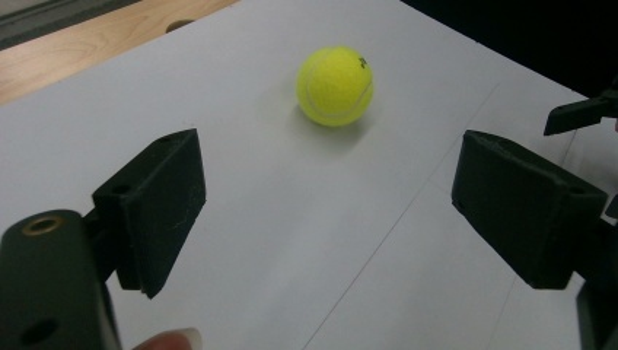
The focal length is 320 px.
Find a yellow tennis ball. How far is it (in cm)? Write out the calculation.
Location: (335, 86)
Endpoints: (334, 47), (334, 126)
Apparent size = 126 - 47 = 79 px
Physical size: about 6.2 cm
Distance = focal length * physical size / apparent size = 320 * 6.2 / 79 = 25.1 cm
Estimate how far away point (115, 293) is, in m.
0.19
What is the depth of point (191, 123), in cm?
27.0
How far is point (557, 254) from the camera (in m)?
0.07
